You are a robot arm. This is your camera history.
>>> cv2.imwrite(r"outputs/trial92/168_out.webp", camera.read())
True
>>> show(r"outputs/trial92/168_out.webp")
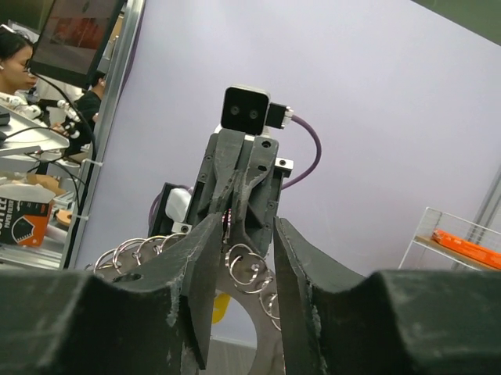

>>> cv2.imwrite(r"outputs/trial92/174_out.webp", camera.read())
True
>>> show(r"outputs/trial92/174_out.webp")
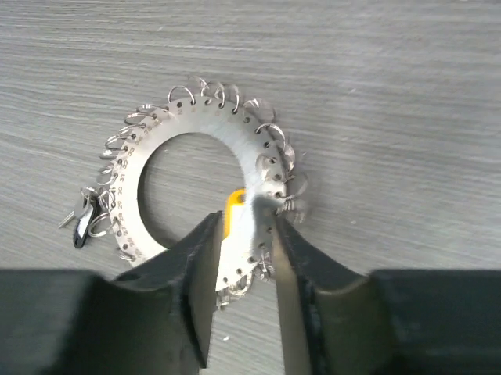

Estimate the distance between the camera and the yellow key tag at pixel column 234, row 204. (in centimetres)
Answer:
Around 21.2 cm
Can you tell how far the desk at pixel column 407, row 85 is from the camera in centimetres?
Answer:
Around 17.7 cm
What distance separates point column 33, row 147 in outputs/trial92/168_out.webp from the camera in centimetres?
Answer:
Around 42.9 cm
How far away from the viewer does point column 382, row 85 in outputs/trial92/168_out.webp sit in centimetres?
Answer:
Around 75.0 cm
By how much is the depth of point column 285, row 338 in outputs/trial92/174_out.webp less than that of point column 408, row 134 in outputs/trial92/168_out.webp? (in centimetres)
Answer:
69.9 cm
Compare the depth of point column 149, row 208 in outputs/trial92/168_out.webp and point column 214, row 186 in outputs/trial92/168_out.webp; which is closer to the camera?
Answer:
Point column 214, row 186 in outputs/trial92/168_out.webp
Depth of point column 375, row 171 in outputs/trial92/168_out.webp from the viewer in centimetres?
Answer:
Around 79.1 cm
